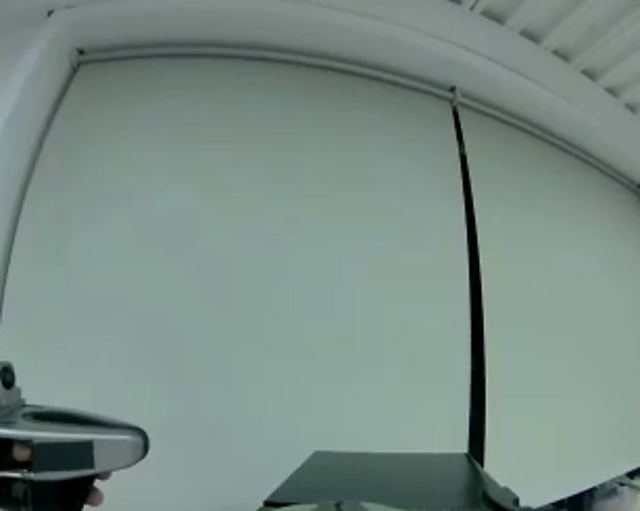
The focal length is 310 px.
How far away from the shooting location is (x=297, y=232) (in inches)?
45.16

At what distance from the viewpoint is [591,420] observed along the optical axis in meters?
1.13

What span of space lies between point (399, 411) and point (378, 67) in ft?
5.03

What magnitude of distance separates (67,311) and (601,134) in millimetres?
2821

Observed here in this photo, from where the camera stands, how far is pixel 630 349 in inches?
53.48

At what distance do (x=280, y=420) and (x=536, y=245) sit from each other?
1.41 meters

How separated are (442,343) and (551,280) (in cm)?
72.5

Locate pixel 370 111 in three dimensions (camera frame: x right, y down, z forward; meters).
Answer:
(0.213, -0.650, 1.422)

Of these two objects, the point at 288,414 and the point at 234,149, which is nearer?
the point at 288,414

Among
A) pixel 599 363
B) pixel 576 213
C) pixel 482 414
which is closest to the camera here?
pixel 482 414

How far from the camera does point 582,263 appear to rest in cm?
143.7

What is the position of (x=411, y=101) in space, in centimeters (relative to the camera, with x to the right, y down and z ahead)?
(42.5, -76.3, 150.8)

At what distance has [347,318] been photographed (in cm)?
107.6

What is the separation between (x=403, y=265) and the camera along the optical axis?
1.19m

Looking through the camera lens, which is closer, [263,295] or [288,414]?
[288,414]

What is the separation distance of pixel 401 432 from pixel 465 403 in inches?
11.98

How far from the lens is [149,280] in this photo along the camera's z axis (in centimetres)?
99.1

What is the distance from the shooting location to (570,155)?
1.73 m

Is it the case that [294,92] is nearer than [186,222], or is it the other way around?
[186,222]

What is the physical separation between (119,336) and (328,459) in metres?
0.77

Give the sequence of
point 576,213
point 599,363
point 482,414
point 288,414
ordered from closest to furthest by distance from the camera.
point 288,414, point 482,414, point 599,363, point 576,213

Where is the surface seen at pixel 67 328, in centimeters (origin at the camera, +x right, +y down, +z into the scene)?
(-83.9, 18.8, 88.2)

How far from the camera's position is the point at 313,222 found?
1174 mm
